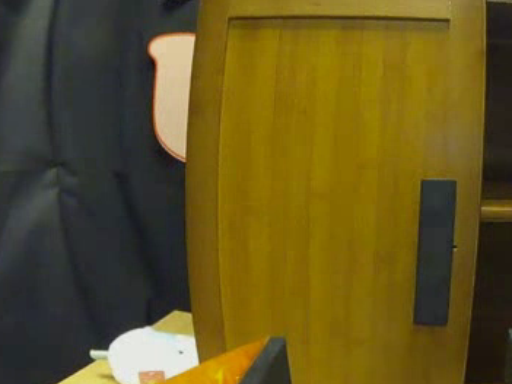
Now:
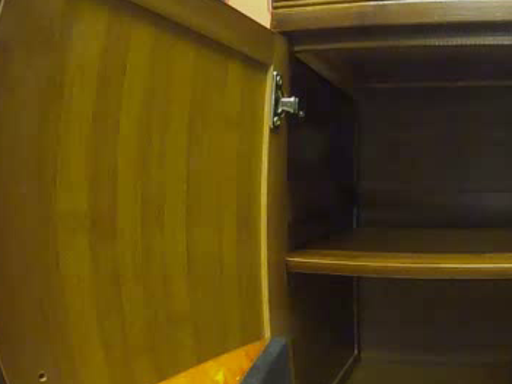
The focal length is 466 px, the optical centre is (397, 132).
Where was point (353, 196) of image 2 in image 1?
hidden
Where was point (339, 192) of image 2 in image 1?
hidden
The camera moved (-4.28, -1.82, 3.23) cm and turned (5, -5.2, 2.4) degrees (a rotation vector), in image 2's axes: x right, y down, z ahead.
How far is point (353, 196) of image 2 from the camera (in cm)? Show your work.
In image 1: hidden, so can't triangulate
Depth by eye ≈ 72.6 cm
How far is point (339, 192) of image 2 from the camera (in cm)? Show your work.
In image 1: hidden, so can't triangulate
Depth by eye ≈ 65.1 cm
